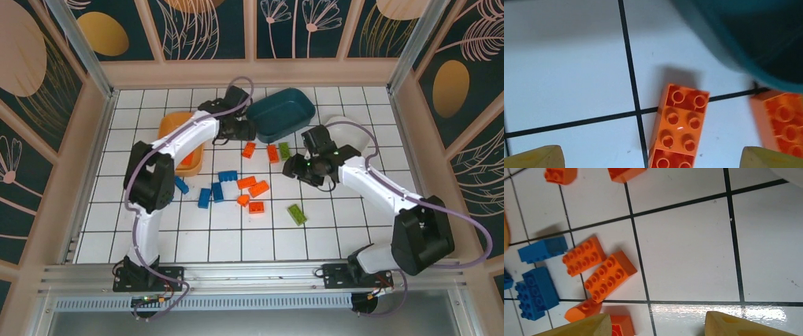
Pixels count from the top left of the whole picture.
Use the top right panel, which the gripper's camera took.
1. Left or right: where is the orange lego at (679, 129) relative to the jaws?
right
2. Tell me the along-axis distance from the gripper's tips to the orange lego at (679, 129). Report lengths in mm. Number only.
66
